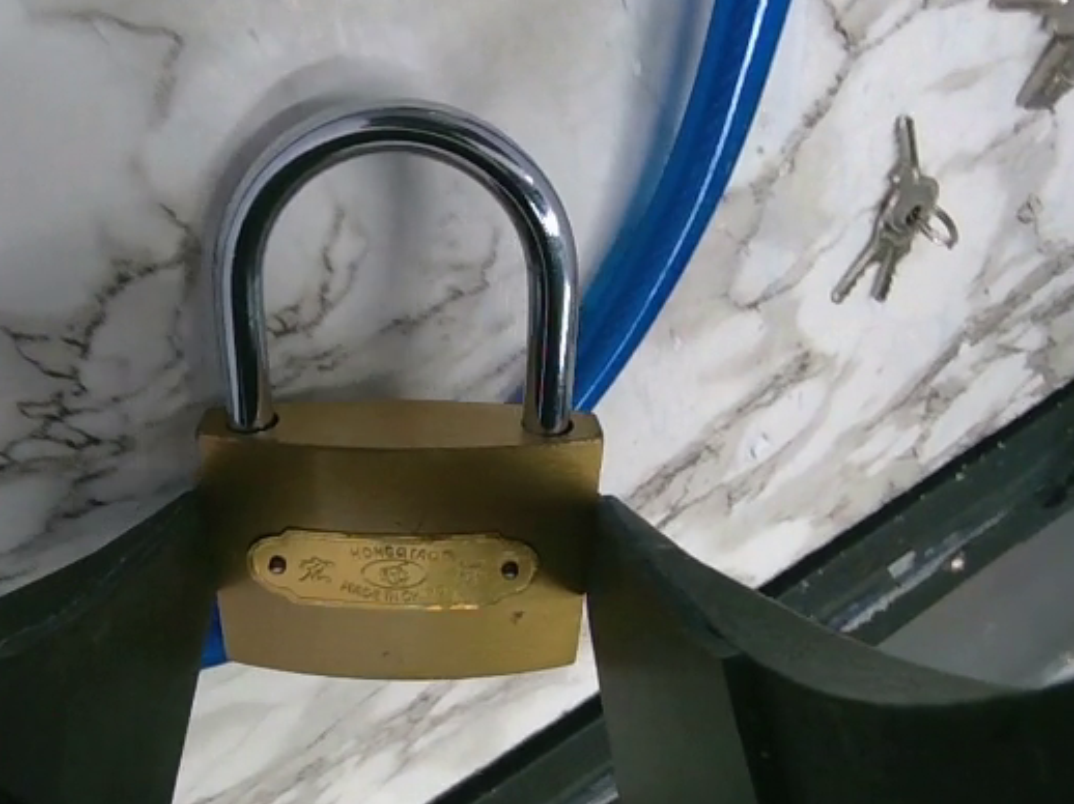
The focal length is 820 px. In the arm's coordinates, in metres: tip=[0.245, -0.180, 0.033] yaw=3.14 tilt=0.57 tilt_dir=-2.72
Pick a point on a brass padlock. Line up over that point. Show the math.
Brass padlock: pixel (392, 548)
Spot straight below the gripper: (355, 451)
Gap right in the image: about -0.008 m (measured in the arm's xy plane; from this camera angle, the point appears right of the landing spot)
Gap up in the image: about 0.007 m (measured in the arm's xy plane; from this camera angle, the point appears below the landing spot)
Image right, in the arm's axes = (cos(yaw), sin(yaw)) = (cos(3.14), sin(3.14)) = (-1.000, 0.002)
Image up, in the arm's axes = (-sin(yaw), cos(yaw)) = (-0.002, -1.000)
Move = gap right * image right + gap up * image up = -0.008 * (-1.000, 0.002) + 0.007 * (-0.002, -1.000) = (0.008, -0.007) m
Goal = tip + move = (0.245, -0.180) + (0.008, -0.007) = (0.253, -0.187) m
Length of the move = sqrt(0.008^2 + (-0.007)^2) = 0.011 m
Lined up before the move (within 0.02 m)? 0.011 < 0.02, so yes
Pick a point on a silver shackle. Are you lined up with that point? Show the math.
Silver shackle: pixel (392, 144)
Spot straight below the gripper: (355, 451)
Gap right in the image: about 0.004 m
Gap up in the image: about 0.066 m
Image right, in the arm's axes = (cos(yaw), sin(yaw)) = (cos(3.14), sin(3.14)) = (-1.000, 0.002)
Image up, in the arm's axes = (-sin(yaw), cos(yaw)) = (-0.002, -1.000)
Move = gap right * image right + gap up * image up = 0.004 * (-1.000, 0.002) + 0.066 * (-0.002, -1.000) = (-0.004, -0.066) m
Goal = tip + move = (0.245, -0.180) + (-0.004, -0.066) = (0.241, -0.246) m
Length of the move = sqrt((-0.004)^2 + (-0.066)^2) = 0.066 m
Lined up (within 0.02 m)? 0.066 >= 0.02, so no
